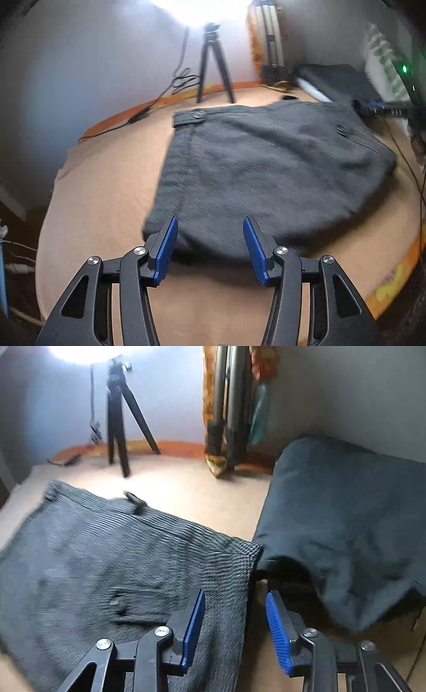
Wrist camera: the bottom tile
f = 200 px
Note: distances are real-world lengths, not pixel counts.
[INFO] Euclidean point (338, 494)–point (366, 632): 15.8cm
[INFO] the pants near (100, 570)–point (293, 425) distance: 35.4cm
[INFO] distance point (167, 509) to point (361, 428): 34.2cm
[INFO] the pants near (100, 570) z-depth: 18.0cm
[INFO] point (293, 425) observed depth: 30.0cm
